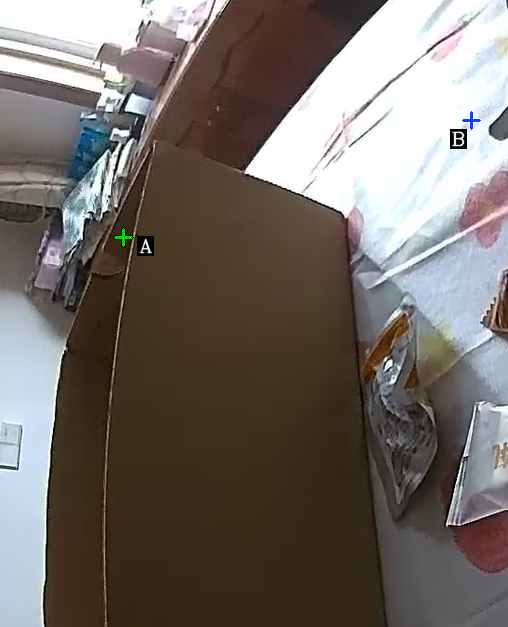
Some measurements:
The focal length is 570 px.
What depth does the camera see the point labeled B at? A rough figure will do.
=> about 24 cm
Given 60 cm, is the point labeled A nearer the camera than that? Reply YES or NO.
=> YES
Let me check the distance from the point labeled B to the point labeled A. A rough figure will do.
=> about 19 cm
